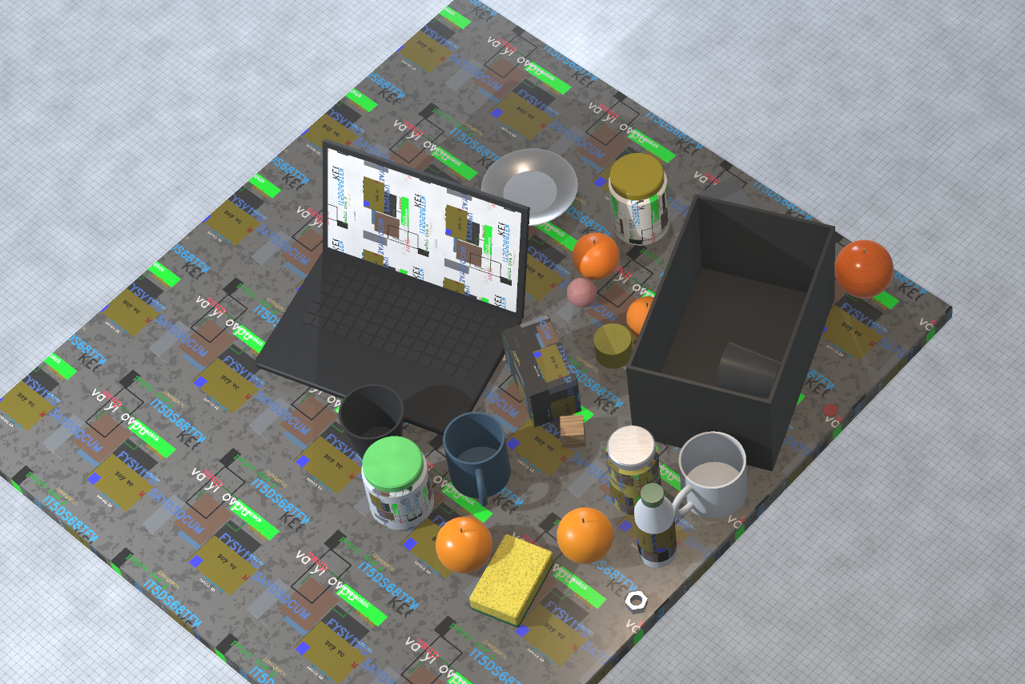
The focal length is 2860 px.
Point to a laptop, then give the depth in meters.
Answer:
(404,288), 4.097 meters

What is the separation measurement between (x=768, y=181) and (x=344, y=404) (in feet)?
4.172

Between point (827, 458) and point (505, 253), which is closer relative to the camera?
point (505, 253)

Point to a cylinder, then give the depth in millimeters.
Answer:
(612, 345), 3981 millimeters

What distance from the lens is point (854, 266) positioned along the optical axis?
3.976 metres

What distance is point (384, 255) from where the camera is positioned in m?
4.098

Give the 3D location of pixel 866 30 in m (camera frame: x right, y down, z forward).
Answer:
(0.632, -0.556, 5.096)

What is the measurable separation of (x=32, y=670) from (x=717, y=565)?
1096 mm

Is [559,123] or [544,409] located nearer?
[544,409]

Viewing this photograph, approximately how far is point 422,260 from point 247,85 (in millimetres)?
1192

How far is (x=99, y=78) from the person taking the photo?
204.52 inches

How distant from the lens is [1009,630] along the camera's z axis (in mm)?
4402

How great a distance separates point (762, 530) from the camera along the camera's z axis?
178.76 inches

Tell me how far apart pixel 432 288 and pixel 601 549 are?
52.0 cm

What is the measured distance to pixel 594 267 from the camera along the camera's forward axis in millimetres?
4046

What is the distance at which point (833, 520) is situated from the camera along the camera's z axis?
4540 mm

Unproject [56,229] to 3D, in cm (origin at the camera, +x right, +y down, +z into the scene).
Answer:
(-79.9, -19.7, 500.9)

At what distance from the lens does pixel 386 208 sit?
4041 mm

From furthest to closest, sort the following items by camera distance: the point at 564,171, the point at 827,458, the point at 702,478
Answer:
1. the point at 827,458
2. the point at 564,171
3. the point at 702,478
